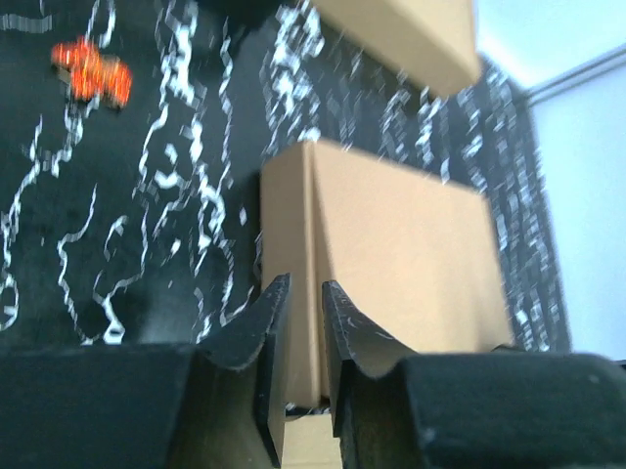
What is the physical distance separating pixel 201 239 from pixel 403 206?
0.532ft

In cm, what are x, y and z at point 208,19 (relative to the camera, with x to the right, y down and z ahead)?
(-8.8, -18.3, 31.6)

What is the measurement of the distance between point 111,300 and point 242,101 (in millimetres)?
189

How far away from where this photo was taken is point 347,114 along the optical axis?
402 mm

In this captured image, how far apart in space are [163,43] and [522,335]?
569mm

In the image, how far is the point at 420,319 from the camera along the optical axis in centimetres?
29.8

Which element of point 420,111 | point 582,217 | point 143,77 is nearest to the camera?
point 143,77

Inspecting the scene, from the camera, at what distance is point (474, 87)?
2.034ft

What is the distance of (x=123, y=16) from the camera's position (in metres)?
0.27

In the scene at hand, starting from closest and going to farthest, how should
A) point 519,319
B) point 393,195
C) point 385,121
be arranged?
point 393,195 < point 385,121 < point 519,319

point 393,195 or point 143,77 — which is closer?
point 143,77

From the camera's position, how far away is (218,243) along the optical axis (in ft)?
0.92

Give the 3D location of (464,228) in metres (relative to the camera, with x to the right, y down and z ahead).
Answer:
(0.147, -0.010, 0.373)

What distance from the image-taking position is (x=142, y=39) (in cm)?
27.5

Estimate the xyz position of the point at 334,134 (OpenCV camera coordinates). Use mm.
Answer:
(20, -104, 383)

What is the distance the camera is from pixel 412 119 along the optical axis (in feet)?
1.57

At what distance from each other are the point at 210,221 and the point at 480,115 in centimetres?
51.3

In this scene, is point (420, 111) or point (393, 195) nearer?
point (393, 195)

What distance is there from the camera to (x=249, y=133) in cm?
31.8

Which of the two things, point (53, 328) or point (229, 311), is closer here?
point (53, 328)

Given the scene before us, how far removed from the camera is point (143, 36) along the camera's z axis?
0.904 feet

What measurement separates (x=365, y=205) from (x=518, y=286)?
1.324 feet

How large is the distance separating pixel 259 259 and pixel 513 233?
464 mm
